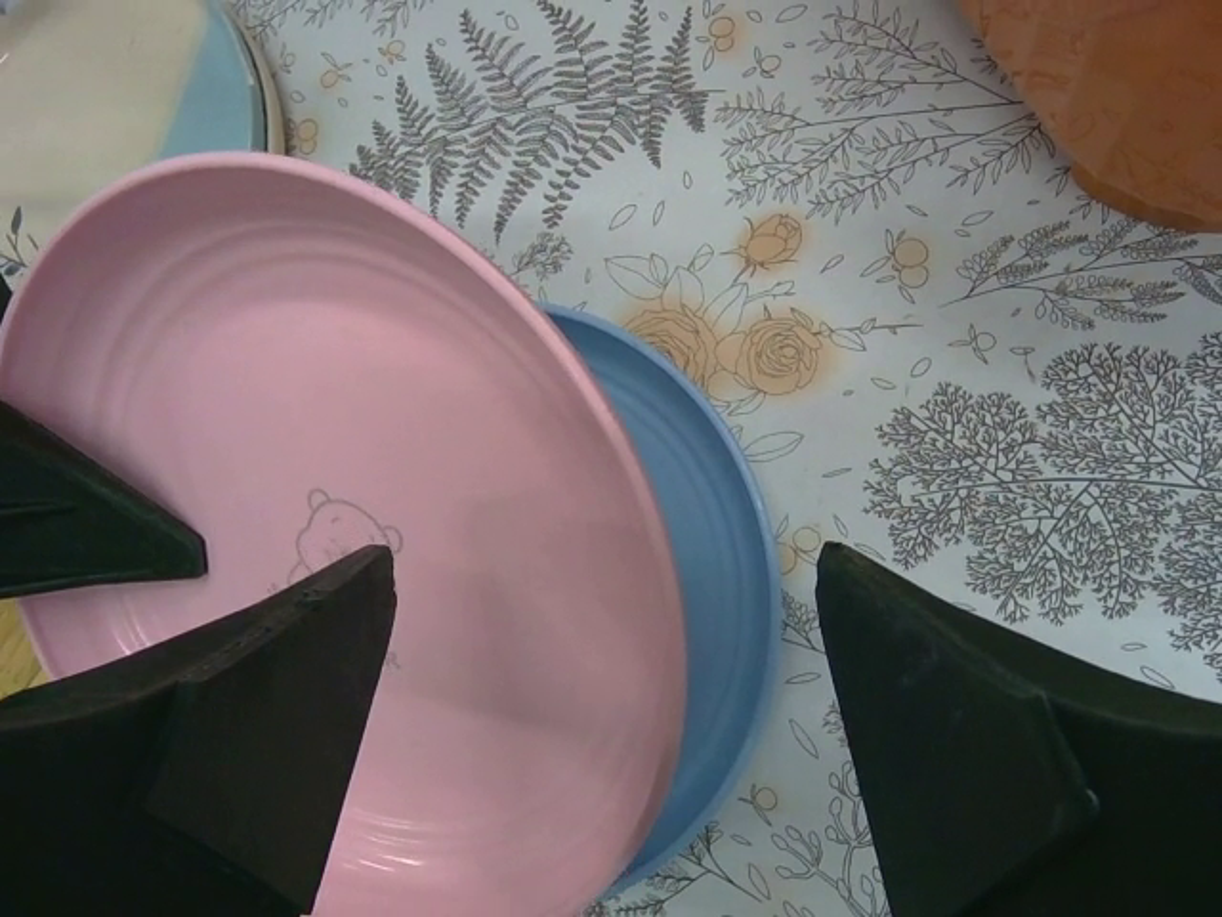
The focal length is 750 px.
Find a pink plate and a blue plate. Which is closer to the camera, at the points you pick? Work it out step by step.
Pink plate: pixel (249, 329), depth ≈ 18.2 cm
Blue plate: pixel (711, 501), depth ≈ 24.5 cm
Comparison: 18.2 < 24.5
Closer to the camera: pink plate
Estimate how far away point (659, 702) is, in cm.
15.1
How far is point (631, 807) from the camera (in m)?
0.16
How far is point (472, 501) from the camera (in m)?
0.17
